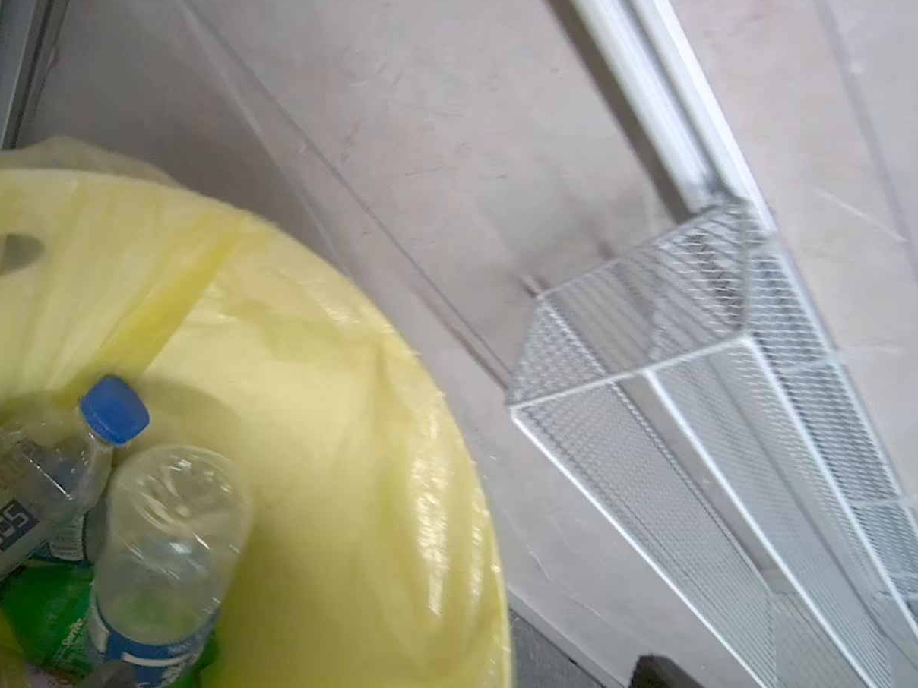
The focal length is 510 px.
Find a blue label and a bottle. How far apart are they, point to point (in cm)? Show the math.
Blue label: at (161, 662), depth ≈ 26.9 cm
Bottle: at (29, 481), depth ≈ 26.0 cm
Gap across the image ≈ 11.1 cm
Depth gap = 26.9 - 26.0 = 0.9 cm
Distance = √(gap across the image² + depth gap²) = √(11.1² + 0.9²) = 11.1 cm
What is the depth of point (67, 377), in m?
0.258
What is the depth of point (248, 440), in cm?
30.1
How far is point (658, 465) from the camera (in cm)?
45.5
